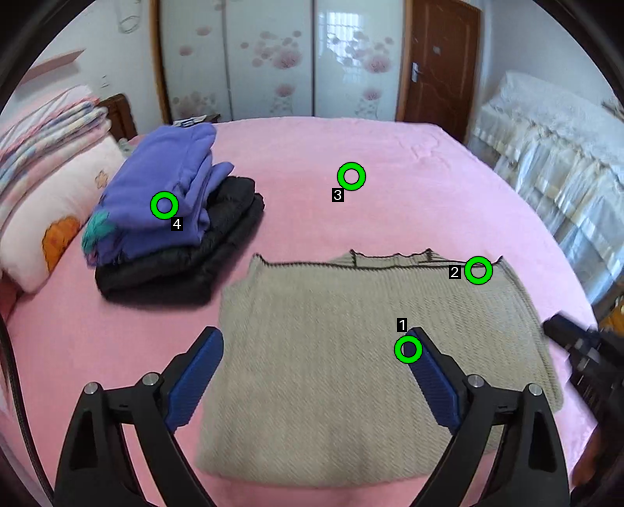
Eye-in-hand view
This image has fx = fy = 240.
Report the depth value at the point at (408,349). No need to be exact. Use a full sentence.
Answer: The point at (408,349) is at a depth of 102mm.
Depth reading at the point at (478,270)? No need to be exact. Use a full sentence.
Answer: Relative to the camera, the point at (478,270) sits at a depth of 362mm.
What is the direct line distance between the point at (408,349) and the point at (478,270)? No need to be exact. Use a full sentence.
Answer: distance from the point at (408,349) to the point at (478,270) is roughly 368mm
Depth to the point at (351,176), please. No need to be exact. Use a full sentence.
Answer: From the lens, the point at (351,176) is about 616mm away.
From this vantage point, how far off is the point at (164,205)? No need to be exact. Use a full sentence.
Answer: From the lens, the point at (164,205) is about 271mm away.
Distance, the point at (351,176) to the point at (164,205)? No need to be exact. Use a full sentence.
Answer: As the crow flies, the point at (351,176) to the point at (164,205) is 488mm.
